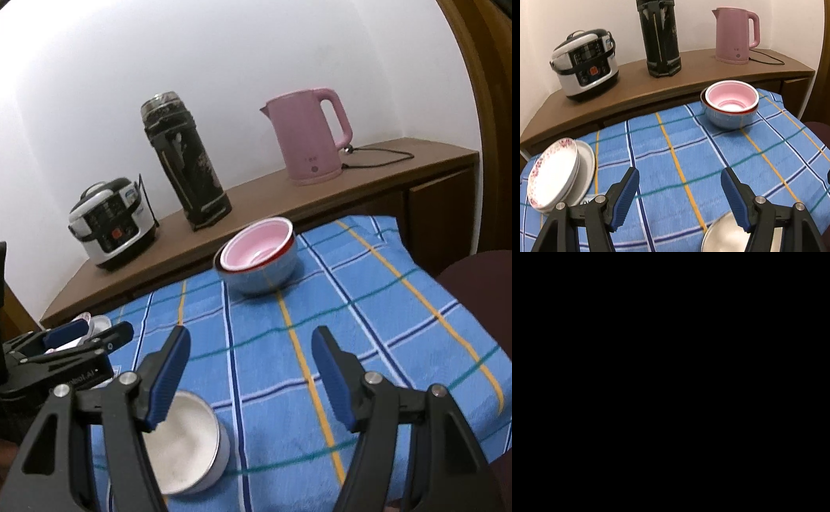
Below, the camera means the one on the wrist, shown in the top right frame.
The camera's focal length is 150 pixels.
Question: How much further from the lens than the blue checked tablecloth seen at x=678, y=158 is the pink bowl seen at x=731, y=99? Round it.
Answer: about 0.08 m

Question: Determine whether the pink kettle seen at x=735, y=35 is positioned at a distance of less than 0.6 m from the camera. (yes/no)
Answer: yes

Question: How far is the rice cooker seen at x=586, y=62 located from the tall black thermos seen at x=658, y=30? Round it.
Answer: about 0.21 m

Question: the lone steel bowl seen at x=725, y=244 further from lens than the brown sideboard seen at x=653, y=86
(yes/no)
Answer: no

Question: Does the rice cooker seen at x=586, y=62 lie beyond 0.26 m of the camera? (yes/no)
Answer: yes

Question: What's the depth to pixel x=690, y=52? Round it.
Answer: about 0.69 m

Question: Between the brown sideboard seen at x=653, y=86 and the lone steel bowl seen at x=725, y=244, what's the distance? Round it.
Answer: about 0.39 m

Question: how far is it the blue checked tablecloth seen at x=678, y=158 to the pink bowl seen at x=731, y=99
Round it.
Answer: about 0.20 m

